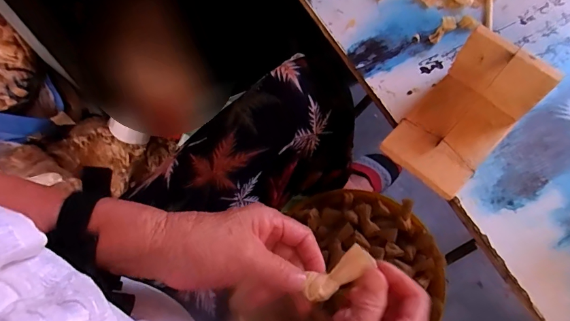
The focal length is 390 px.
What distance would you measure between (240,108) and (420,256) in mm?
335

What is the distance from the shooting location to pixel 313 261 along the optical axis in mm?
323

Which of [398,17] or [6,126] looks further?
[6,126]

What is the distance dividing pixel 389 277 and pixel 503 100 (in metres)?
0.18

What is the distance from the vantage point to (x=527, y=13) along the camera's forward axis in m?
0.39

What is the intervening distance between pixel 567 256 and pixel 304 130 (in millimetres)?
245

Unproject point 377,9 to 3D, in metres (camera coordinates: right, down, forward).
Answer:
(0.095, -0.156, 0.401)

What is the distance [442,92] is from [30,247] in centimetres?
33.6

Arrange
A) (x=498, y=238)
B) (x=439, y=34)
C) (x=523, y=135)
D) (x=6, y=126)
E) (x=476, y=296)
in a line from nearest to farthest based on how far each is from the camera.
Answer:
(x=498, y=238) → (x=523, y=135) → (x=439, y=34) → (x=6, y=126) → (x=476, y=296)

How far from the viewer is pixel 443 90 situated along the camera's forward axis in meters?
0.35

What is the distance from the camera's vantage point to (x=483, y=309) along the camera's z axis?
28.50 inches

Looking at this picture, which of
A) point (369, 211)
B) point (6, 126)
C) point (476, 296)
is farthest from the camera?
point (476, 296)

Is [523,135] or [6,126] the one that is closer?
[523,135]

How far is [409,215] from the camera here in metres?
0.56

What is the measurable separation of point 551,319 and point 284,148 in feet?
0.85

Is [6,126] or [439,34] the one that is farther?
[6,126]

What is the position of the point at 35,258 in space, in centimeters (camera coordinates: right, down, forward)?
(-14.7, 5.8, 22.8)

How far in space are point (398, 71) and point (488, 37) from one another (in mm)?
85

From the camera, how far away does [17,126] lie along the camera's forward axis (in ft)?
2.15

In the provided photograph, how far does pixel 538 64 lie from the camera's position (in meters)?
0.30

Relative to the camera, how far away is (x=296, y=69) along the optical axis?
0.41m

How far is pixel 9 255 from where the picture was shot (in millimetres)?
203

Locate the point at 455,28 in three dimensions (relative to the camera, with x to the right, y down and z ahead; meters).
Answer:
(0.170, -0.131, 0.387)
